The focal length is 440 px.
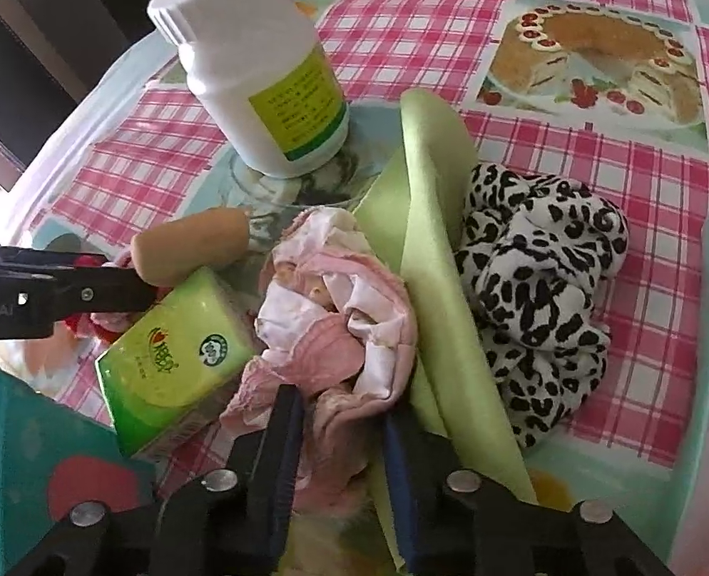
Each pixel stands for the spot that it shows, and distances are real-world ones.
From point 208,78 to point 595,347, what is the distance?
16.0 cm

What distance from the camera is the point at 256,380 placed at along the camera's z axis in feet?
0.384

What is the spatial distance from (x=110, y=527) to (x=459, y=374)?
8.3 centimetres

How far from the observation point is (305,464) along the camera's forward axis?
0.110 metres

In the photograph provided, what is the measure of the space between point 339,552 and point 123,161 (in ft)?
0.855

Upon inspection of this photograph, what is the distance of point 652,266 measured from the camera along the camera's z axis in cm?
12.7

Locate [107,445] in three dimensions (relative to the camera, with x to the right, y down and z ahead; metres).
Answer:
(-0.085, 0.055, 0.129)

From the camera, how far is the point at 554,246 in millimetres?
105

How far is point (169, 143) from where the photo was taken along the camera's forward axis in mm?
248

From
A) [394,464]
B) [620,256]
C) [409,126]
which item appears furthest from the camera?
[409,126]

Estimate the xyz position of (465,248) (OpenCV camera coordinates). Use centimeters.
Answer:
(3.1, -1.1, 11.9)

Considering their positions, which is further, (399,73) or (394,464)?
(399,73)

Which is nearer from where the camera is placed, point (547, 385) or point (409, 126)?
point (547, 385)

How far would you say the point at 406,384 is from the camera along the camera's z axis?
10.8 cm

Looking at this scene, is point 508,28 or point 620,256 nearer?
point 620,256

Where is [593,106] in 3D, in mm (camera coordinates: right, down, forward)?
(109, -81, 166)

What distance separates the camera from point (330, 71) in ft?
0.569

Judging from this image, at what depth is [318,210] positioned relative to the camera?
0.143 m

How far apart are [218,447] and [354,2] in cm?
29.1

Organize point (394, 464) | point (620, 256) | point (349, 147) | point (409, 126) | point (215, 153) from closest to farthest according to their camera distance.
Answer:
point (394, 464), point (620, 256), point (409, 126), point (349, 147), point (215, 153)

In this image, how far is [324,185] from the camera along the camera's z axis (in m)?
0.195

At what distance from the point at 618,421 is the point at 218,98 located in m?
0.181

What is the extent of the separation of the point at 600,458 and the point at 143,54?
46.1cm
